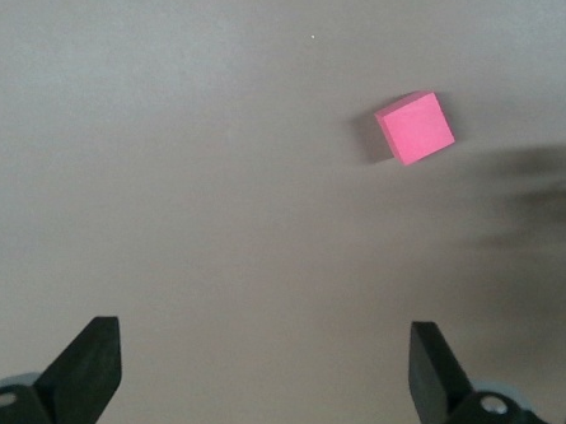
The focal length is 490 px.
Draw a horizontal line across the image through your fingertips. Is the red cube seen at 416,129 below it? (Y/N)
N

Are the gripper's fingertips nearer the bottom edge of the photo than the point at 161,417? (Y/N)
N

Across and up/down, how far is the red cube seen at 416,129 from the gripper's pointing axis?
Right 13.7 centimetres / up 6.5 centimetres

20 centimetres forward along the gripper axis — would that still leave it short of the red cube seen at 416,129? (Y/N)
Y

